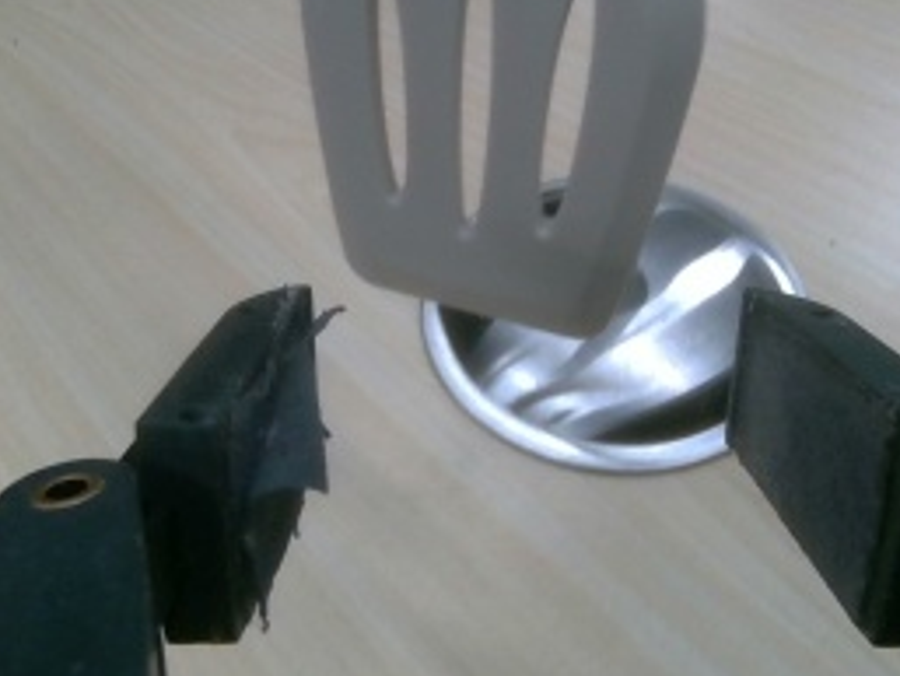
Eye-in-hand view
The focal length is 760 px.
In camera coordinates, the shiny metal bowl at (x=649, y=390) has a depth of 27.2 centimeters.
